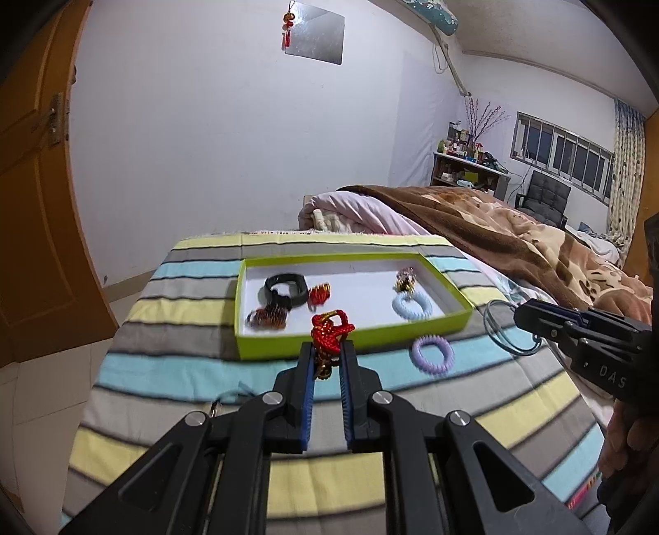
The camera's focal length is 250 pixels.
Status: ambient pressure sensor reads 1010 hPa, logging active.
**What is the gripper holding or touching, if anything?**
A red knotted cord ornament

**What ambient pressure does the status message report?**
The reported ambient pressure is 1010 hPa.

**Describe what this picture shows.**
A black gripper holds a red knotted ornament in front of a green-rimmed tray of small accessories on a striped cloth, with a bed and a window in the room behind.

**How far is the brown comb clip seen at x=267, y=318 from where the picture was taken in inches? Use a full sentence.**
The estimated depth of the brown comb clip seen at x=267, y=318 from the camera is 10.6 inches.

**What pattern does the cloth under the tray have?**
It has wide stripes in yellow, light blue and grey.

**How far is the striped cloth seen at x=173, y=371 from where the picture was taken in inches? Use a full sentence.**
Along the camera's viewing axis, the striped cloth seen at x=173, y=371 is 8.1 inches out.

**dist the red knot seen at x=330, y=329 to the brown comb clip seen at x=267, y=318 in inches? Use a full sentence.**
The estimated distance from the brown comb clip seen at x=267, y=318 to the red knot seen at x=330, y=329 is 6.4 inches.

